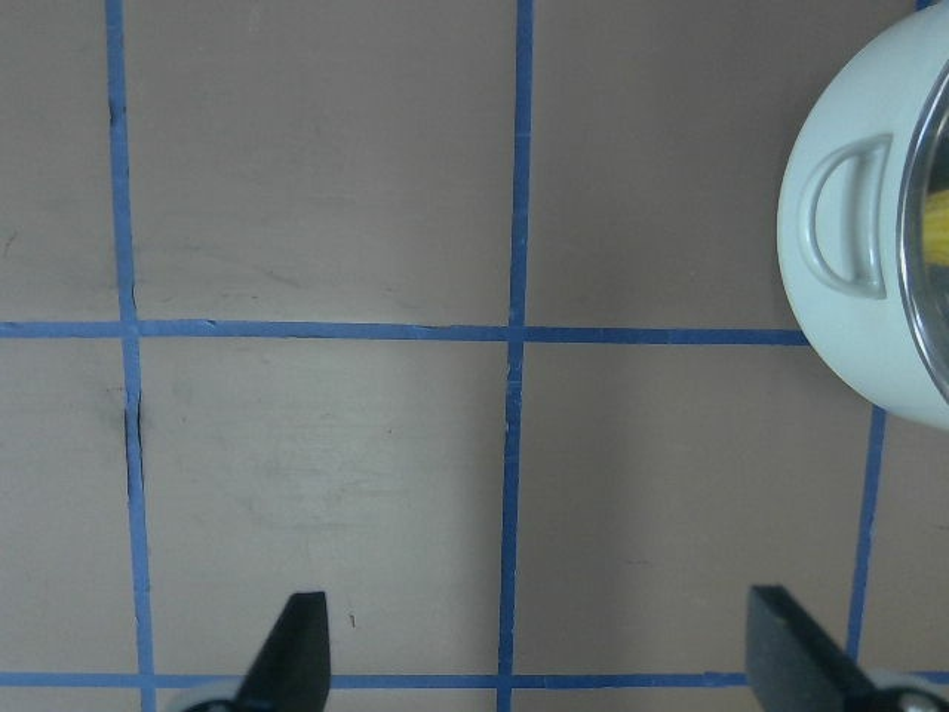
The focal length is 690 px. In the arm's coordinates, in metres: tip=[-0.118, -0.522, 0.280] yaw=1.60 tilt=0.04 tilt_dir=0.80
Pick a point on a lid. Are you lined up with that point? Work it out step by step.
Lid: pixel (917, 258)
Spot straight below the gripper: (487, 391)
Gap right in the image ~ 0.187 m
Gap up in the image ~ 0.081 m
Image right, in the arm's axes = (cos(yaw), sin(yaw)) = (cos(1.60), sin(1.60)) = (-0.029, 1.000)
Image up, in the arm's axes = (-sin(yaw), cos(yaw)) = (-1.000, -0.029)
Move = gap right * image right + gap up * image up = 0.187 * (-0.029, 1.000) + 0.081 * (-1.000, -0.029) = (-0.086, 0.185) m
New position = tip + move = (-0.118, -0.522) + (-0.086, 0.185) = (-0.204, -0.337) m
Length of the move = sqrt((-0.086)**2 + 0.185**2) = 0.204 m
Lined up (within 0.02 m)? 0.204 >= 0.02, so no
